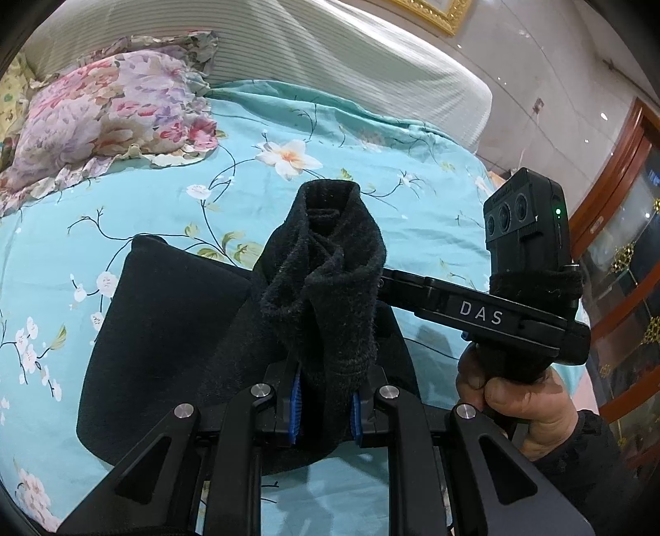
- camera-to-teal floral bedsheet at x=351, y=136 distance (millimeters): 479
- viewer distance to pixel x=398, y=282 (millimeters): 120
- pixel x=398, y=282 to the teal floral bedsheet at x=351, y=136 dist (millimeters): 468
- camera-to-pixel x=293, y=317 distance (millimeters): 82
